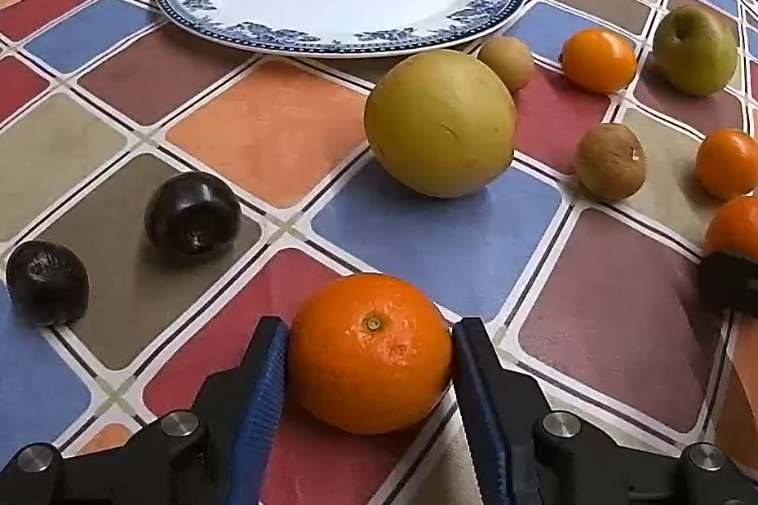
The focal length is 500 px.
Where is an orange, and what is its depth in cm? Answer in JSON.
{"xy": [372, 352], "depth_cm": 10.0}
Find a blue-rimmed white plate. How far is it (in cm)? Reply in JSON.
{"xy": [343, 43], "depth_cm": 21.3}
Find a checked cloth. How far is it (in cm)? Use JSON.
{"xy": [441, 237], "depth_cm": 16.4}
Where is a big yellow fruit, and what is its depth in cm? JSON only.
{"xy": [441, 123], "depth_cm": 14.5}
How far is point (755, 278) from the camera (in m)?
0.127
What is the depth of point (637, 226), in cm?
17.1
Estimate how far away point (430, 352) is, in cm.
10.5
